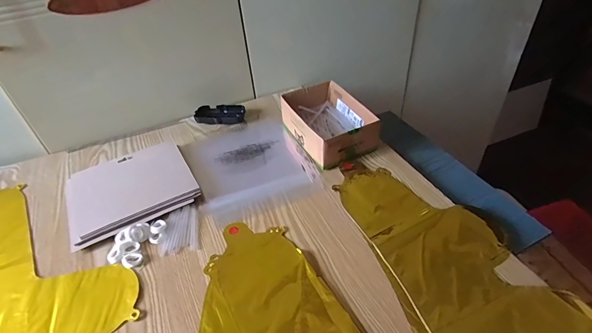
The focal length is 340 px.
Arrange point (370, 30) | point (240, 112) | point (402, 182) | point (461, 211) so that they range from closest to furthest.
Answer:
point (461, 211), point (402, 182), point (240, 112), point (370, 30)

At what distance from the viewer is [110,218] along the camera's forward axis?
56.2 centimetres

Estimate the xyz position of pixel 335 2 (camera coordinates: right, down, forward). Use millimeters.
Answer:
(100, -415, 874)

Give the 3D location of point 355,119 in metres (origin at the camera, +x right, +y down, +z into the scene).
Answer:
(0.121, -0.095, 0.696)

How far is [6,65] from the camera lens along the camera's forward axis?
0.612m

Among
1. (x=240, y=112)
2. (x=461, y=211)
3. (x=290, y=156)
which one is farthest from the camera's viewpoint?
(x=240, y=112)

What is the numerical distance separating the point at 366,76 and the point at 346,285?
67.7cm

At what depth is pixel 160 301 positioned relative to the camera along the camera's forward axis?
0.467 m

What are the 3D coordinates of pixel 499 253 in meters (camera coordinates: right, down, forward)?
(0.298, 0.127, 0.506)

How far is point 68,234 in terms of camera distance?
1.840 ft

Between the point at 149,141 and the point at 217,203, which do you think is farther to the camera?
the point at 149,141

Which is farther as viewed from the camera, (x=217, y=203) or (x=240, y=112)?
(x=240, y=112)

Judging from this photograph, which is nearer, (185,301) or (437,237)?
(185,301)

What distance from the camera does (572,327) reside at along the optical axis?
414mm

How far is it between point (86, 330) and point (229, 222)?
0.765ft

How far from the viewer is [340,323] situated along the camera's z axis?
427mm

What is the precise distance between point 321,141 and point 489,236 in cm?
30.2

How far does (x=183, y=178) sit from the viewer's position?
0.626 metres

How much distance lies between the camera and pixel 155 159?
66.3 centimetres

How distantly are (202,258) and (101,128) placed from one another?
1.406ft

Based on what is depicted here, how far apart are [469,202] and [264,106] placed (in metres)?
0.489

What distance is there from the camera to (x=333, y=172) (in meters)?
0.637

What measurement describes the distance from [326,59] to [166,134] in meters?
0.475
